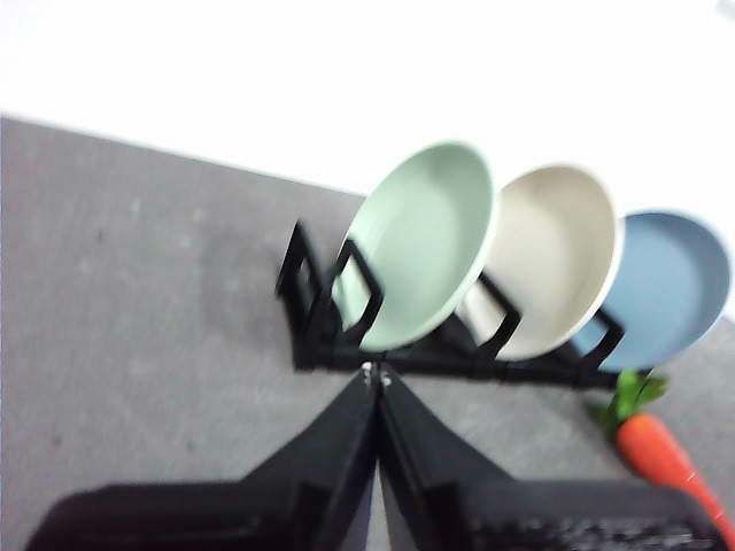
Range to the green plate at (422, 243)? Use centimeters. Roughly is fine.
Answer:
49cm, roughly.
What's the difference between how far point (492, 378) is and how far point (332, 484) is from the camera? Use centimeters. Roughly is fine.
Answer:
Estimated 43cm.
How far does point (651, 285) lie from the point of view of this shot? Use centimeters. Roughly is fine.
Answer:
Estimated at 58cm.
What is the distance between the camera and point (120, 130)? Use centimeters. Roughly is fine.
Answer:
Roughly 70cm.
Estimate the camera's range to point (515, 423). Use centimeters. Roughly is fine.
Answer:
Roughly 47cm.
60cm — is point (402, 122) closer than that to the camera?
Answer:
No
